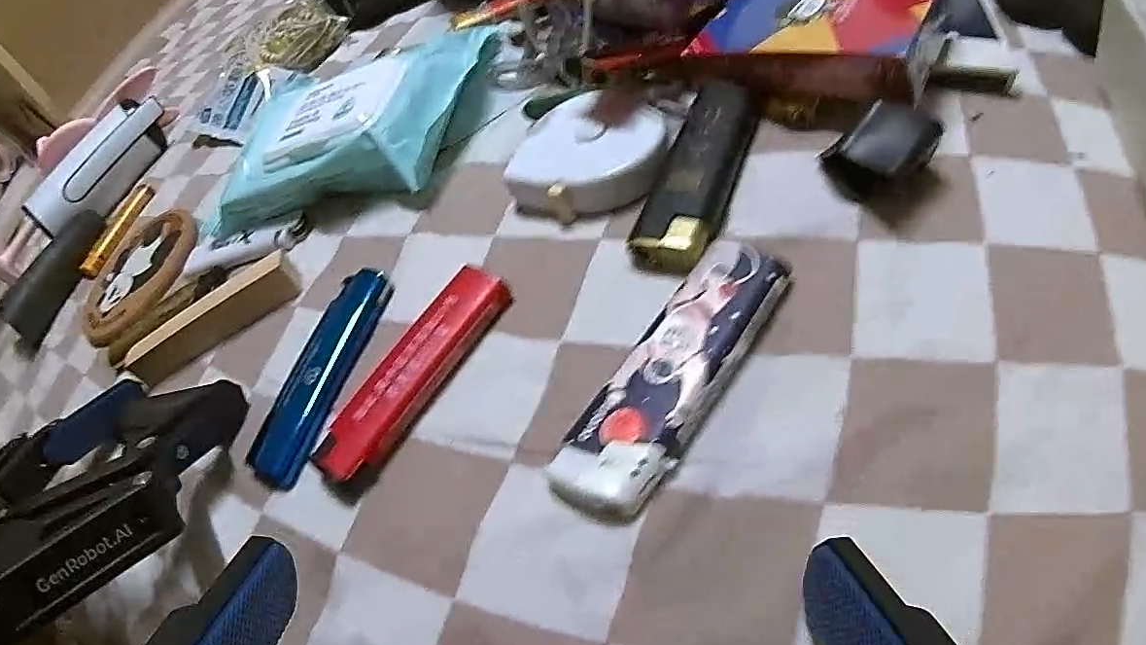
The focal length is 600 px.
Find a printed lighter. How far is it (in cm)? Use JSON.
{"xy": [671, 377], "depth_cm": 13.8}
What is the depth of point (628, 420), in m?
0.136
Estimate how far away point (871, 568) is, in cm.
9.1
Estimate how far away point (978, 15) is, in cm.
15.5
